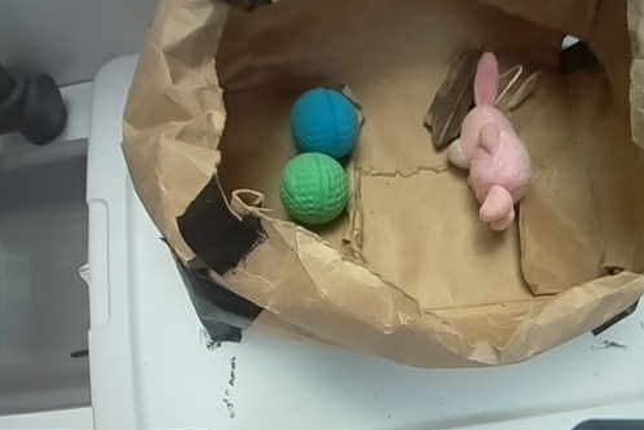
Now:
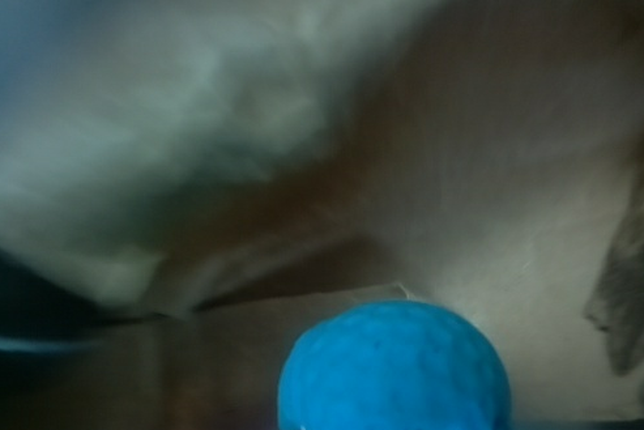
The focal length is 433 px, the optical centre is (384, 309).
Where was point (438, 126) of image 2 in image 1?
[368, 18]
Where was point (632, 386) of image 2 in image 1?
[442, 157]
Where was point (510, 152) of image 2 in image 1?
[398, 41]
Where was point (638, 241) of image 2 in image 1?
[448, 88]
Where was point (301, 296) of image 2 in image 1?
[284, 95]
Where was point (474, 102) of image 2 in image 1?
[385, 11]
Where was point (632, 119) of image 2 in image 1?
[451, 37]
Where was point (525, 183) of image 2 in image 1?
[403, 59]
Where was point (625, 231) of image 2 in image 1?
[444, 86]
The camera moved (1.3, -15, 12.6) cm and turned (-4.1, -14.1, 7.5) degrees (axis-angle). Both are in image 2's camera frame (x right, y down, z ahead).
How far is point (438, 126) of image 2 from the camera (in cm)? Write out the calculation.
Same point in image 1: (368, 18)
Lens distortion: too large to triangulate
Depth ≈ 11.6 cm
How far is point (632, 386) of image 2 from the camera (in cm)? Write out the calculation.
Same point in image 1: (442, 157)
Lens distortion: too large to triangulate
Depth ≈ 12.8 cm
